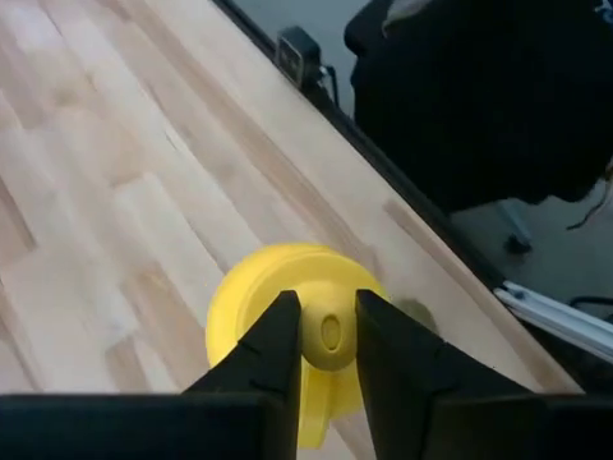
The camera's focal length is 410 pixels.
> Point (x=540, y=252) is it farther from camera than point (x=204, y=231)?
yes
> please estimate depth for point (x=540, y=221)
Roughly is fine. Spell it out.
one thousand two hundred ninety-eight millimetres
> Estimate how far point (x=212, y=265) lies from point (x=204, y=231) in the physical scene. Roughly is fine. Spell it out.
thirty-five millimetres
> Tell me how far it is between point (x=475, y=193) and point (x=161, y=360). Roughly is fine. Spell it out.
six hundred seventeen millimetres
